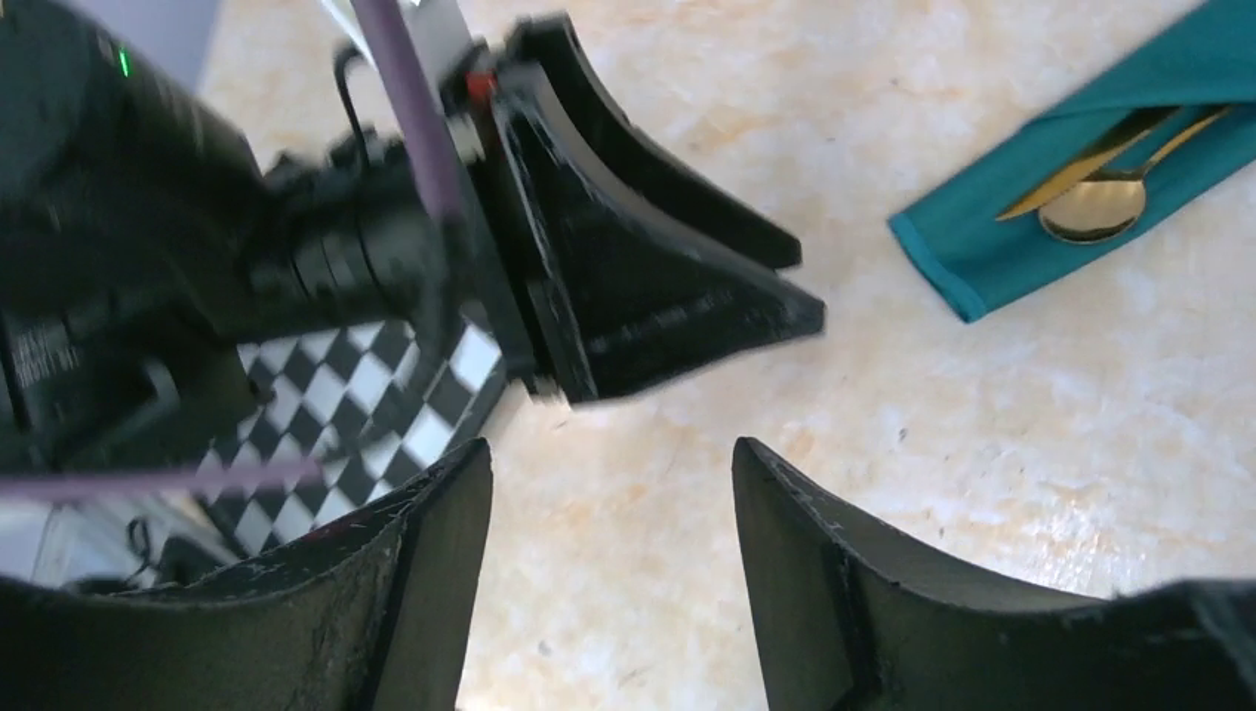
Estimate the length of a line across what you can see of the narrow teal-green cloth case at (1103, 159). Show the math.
Actual size ≈ 7.8 cm
Edges: (1064, 102), (1150, 228)
Apparent size = √((1150 − 1064)² + (228 − 102)²) = 153 px
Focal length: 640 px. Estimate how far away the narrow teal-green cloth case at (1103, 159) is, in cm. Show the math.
Depth = focal length × actual size ÷ apparent size = 640 × 7.8 ÷ 153 = 32.6 cm
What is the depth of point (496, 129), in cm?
15.9
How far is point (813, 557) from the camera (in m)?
0.088
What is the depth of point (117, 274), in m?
0.161
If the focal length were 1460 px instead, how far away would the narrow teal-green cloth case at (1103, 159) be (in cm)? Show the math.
Depth = focal length × actual size ÷ apparent size = 1460 × 7.8 ÷ 153 = 74.4 cm
